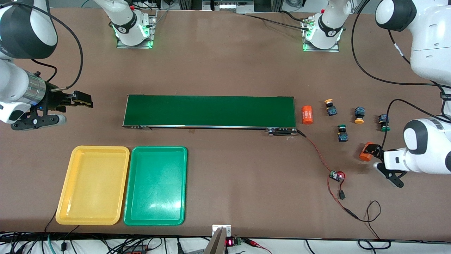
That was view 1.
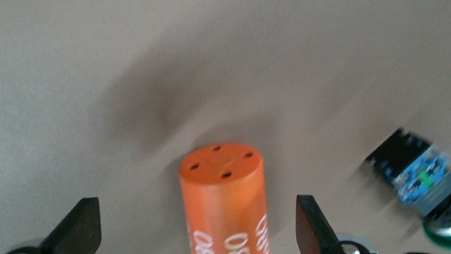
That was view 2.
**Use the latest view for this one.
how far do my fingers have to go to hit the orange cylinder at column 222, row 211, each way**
Right 0.4 inches, down 0.2 inches and back 0.0 inches

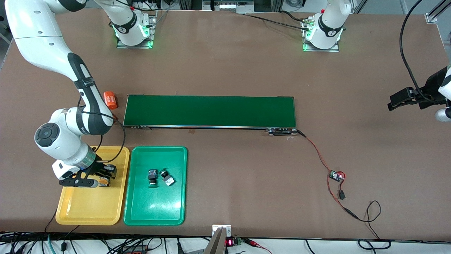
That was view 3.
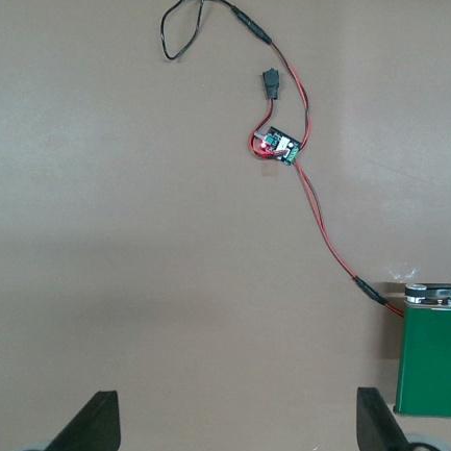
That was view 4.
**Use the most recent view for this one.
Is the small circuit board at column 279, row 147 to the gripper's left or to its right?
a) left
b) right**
b) right

